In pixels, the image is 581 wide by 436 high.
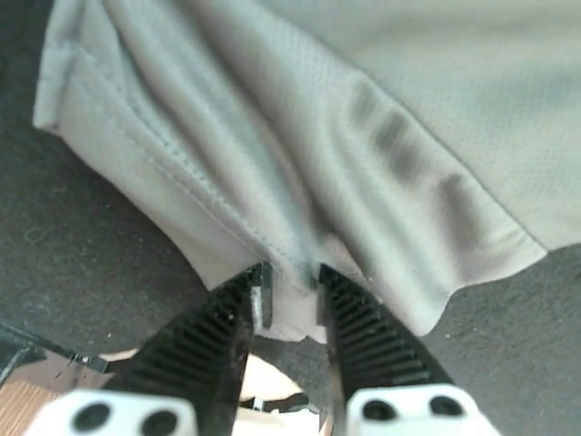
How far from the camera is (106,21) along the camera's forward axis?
0.343 ft

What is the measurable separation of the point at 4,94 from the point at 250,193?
0.075 metres

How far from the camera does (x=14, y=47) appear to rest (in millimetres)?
109

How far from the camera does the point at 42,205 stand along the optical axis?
0.140 m

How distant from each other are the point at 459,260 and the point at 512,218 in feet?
0.069

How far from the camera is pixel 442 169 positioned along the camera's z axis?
118 millimetres

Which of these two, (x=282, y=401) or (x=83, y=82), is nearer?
(x=83, y=82)

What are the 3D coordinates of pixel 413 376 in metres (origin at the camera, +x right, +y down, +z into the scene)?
(0.023, 0.033, 0.085)

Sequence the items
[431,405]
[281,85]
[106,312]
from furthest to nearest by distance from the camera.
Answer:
[106,312] > [281,85] > [431,405]

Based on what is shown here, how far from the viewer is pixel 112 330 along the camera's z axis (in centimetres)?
17.6

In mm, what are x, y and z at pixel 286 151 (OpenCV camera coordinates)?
(-5, -20, 120)

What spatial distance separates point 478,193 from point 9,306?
18.7 centimetres

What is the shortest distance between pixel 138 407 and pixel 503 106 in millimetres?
110

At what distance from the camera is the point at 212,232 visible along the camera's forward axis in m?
0.133

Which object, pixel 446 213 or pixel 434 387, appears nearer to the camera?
pixel 434 387

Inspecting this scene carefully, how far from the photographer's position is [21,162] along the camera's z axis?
130 millimetres

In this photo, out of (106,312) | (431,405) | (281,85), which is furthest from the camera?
(106,312)

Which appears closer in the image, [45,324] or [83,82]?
[83,82]

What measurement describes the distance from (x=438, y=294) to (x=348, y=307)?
0.163ft

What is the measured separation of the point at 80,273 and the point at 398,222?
0.121 m

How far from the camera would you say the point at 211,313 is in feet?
0.347

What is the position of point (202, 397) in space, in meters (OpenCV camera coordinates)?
(-0.020, 0.036, 0.082)

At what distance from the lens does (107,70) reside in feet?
0.360
